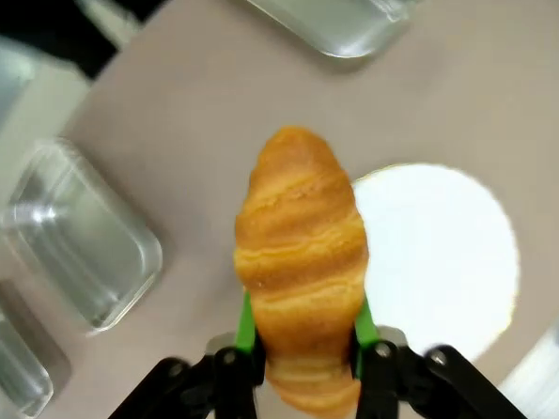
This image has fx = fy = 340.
distance from camera to the white plate at (444, 257) ... 31.6 cm
Euclidean distance the surface at (433, 382) to the white plate at (444, 257) ... 25.8 cm
the surface at (174, 64) distance from viewpoint ... 33.5 cm
depth order the surface at (26, 210) vs the bread at (302, 237) - farther ... The surface at (26, 210)
lens-to-surface at (551, 181) distance ... 30.9 cm
the pan at (78, 239) camera depth ... 34.4 cm
distance camera to the surface at (520, 12) ... 30.6 cm
